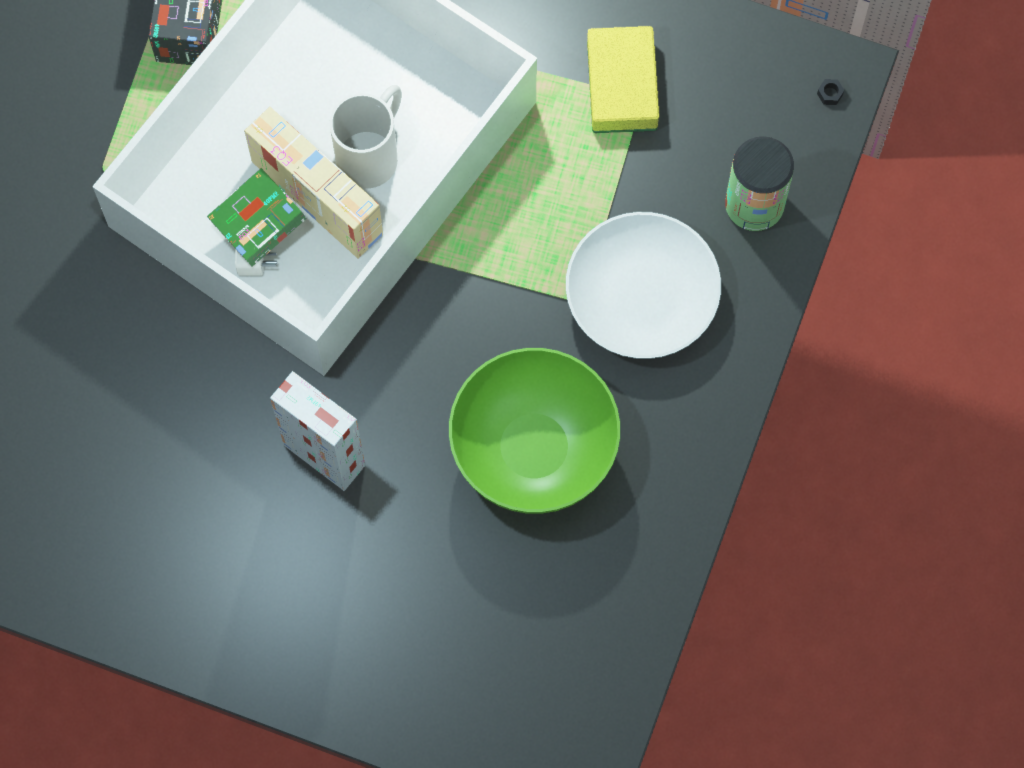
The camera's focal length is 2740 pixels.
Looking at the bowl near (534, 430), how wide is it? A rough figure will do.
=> 0.2 metres
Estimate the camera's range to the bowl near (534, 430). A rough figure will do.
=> 3.0 metres
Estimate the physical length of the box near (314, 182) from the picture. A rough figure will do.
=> 0.2 metres
